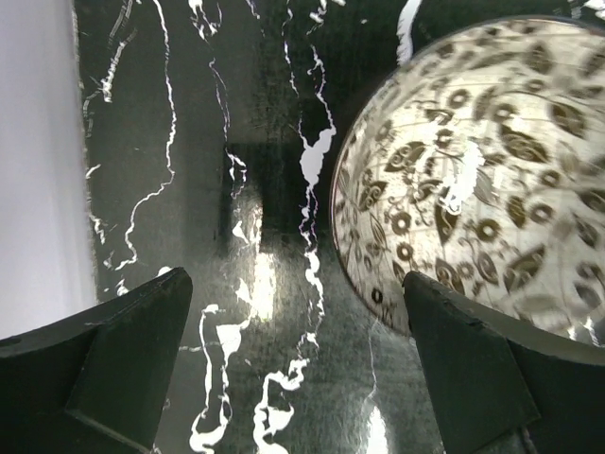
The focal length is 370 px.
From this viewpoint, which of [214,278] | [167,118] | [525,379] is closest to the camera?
[525,379]

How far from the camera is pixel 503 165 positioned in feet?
0.537

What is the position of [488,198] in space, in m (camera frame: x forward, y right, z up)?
(0.169, 0.085, 0.015)

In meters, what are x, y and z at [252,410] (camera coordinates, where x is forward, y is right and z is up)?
(0.220, -0.031, -0.108)

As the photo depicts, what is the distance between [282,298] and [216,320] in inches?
1.52

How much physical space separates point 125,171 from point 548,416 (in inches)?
7.26

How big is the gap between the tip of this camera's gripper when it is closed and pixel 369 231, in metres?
0.037

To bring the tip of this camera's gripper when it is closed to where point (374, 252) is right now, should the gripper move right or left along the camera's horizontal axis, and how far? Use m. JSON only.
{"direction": "right", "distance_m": 0.032}

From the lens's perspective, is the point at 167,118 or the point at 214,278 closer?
the point at 167,118

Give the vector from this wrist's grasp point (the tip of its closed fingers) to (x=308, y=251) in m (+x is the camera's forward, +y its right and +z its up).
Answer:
(0.041, 0.004, 0.009)

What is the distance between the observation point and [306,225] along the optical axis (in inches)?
7.33

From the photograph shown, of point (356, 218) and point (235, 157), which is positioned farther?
point (235, 157)

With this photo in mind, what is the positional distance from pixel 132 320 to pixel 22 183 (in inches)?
5.27

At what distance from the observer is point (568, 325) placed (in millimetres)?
138

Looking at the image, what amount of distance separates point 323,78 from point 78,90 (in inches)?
4.44

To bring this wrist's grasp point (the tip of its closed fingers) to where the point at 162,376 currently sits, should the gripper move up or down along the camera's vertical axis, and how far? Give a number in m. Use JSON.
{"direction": "down", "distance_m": 0.028}

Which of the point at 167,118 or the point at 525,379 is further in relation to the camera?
the point at 167,118

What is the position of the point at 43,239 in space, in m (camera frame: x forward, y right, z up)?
(0.189, -0.135, -0.005)

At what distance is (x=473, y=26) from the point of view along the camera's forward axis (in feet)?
0.363

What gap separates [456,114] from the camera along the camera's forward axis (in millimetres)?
155

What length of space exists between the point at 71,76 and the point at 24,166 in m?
0.051

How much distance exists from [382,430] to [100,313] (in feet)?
0.634

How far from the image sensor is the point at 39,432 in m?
0.066

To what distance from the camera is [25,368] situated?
2.31 inches

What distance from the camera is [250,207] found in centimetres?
18.4

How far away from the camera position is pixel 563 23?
0.358 feet

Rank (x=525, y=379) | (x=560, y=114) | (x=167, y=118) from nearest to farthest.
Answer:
1. (x=525, y=379)
2. (x=560, y=114)
3. (x=167, y=118)
